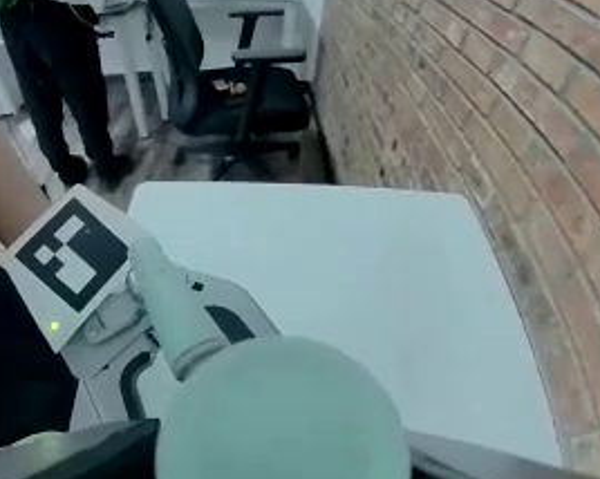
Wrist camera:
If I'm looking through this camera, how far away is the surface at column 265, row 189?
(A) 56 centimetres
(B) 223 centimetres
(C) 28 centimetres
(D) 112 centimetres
A
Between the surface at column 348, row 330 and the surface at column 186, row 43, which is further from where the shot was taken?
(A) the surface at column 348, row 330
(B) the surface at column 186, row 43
B
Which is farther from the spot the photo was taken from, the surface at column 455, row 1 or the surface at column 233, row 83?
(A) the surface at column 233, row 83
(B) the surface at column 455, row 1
A
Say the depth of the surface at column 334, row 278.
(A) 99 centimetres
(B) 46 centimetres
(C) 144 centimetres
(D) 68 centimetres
B
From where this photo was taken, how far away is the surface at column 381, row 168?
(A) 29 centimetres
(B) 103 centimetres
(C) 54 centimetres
B
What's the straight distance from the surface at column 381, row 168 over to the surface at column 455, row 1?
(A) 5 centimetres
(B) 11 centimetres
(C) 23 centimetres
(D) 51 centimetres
D
